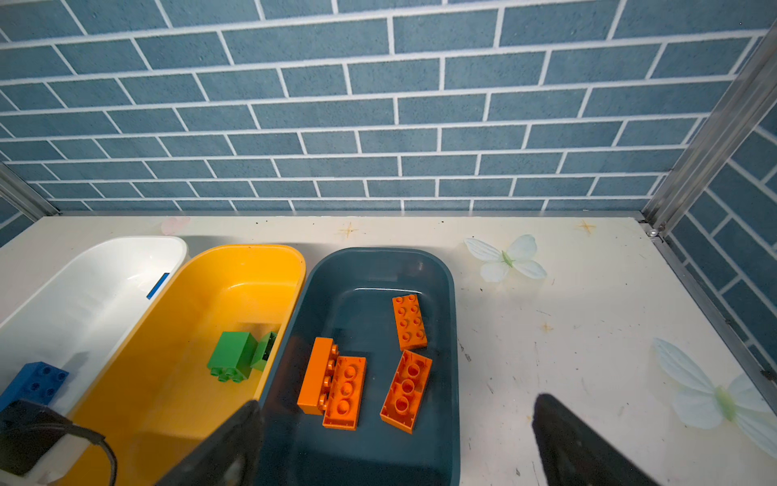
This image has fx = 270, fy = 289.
[request] To get the green brick located at (236, 348) sliding away from the orange brick located at (408, 385), which side of it do I hit, right or left, camera view?
[reply] right
[request] Would pushing the green brick located at (236, 348) toward the gripper mean moving it rightward in the camera's view?
[reply] yes
[request] If you stood beside the camera facing the same way as the lens, which side is the yellow tub located at (158, 402) on, left or right?
[reply] left
